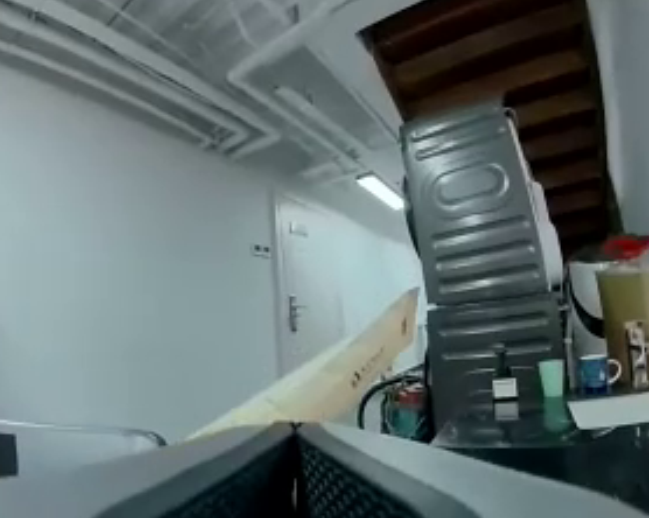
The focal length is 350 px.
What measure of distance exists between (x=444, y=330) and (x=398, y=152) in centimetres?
223.2

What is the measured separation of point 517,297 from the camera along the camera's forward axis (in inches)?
47.82

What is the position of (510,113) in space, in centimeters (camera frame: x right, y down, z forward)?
(78.7, -60.9, 133.5)

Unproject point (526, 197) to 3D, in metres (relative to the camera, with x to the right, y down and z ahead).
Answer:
(0.769, -0.232, 1.238)

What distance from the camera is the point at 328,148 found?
2846 millimetres

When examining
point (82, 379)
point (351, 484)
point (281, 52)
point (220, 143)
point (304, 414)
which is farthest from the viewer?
point (220, 143)

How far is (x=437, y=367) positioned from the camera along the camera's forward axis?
133.0 cm

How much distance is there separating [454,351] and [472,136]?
870mm

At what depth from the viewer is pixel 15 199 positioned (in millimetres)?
1376

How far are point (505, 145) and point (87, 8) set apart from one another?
2.217 meters

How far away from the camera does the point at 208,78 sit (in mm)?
2171

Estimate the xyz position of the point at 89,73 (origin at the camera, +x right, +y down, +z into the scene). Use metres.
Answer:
(-1.403, -1.124, 1.713)

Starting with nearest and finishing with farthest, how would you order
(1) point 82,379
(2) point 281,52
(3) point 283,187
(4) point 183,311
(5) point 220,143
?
(1) point 82,379 < (2) point 281,52 < (4) point 183,311 < (5) point 220,143 < (3) point 283,187

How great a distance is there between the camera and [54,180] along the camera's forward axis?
61.38 inches

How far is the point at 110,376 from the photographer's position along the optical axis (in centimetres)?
163.5

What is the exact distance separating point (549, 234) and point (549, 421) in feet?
2.662

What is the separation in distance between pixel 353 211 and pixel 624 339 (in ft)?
11.104

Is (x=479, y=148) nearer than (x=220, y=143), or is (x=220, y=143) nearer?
(x=479, y=148)

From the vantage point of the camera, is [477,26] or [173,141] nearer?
[477,26]

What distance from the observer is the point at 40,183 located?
1.494 meters

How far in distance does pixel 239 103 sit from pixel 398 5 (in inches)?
46.00

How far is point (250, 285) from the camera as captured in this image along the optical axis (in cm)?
263.1

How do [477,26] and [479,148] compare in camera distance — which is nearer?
[479,148]
